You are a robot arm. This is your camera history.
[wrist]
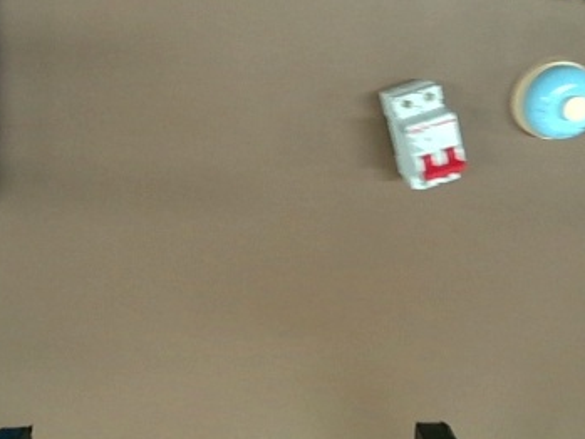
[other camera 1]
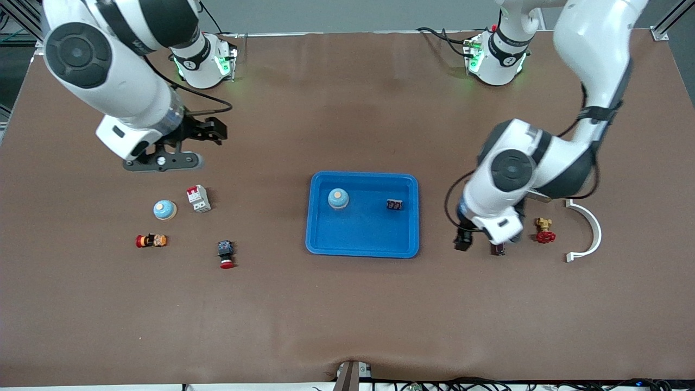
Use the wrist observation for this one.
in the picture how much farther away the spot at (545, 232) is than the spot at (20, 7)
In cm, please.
about 10.9 cm

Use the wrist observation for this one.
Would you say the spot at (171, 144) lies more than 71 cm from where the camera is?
no

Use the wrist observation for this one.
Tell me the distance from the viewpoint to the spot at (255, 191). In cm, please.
about 54.4 cm

